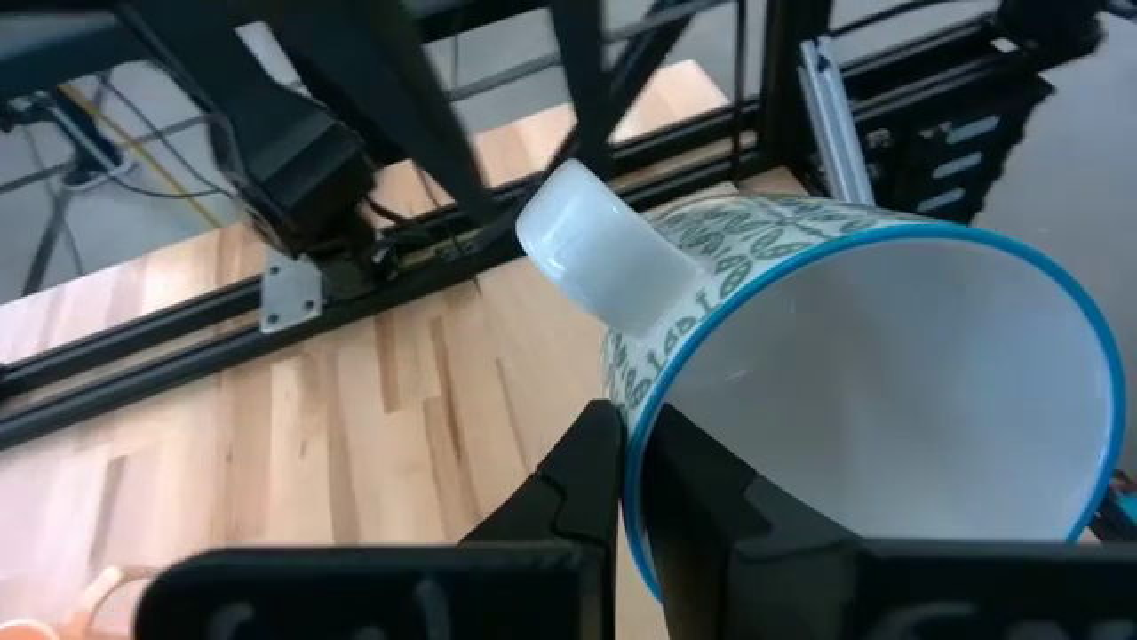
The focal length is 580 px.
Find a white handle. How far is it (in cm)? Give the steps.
Location: (594, 246)
Edge pixels: (534, 196), (667, 309)
Size in the image = √((667 − 534)² + (309 − 196)²) = 175 px
Physical size ≈ 3.2 cm
Distance = focal length × physical size ÷ size in the image = 580 × 3.2 ÷ 175 = 10.6 cm
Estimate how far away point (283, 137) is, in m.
0.35
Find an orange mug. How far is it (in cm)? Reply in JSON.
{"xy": [96, 594], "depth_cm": 37.3}
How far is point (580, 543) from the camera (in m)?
0.06
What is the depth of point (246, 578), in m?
0.04
